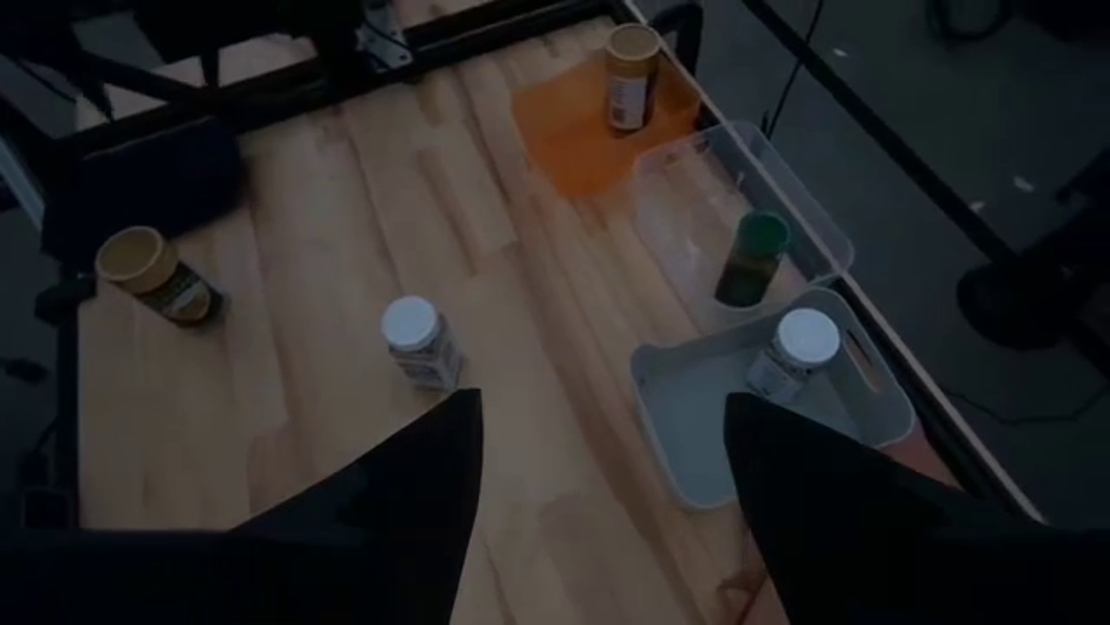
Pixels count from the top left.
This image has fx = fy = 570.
The physical width of the green-lidded jar at 760,242 comes out to 41 mm.
The Euclidean distance from the orange bin at 583,155 to the green-lidded jar at 760,242 measures 272 mm.
From the viewpoint of this photo, the white-lid jar at 803,348 is 425 mm away.
The orange bin sits 667 mm from the camera.
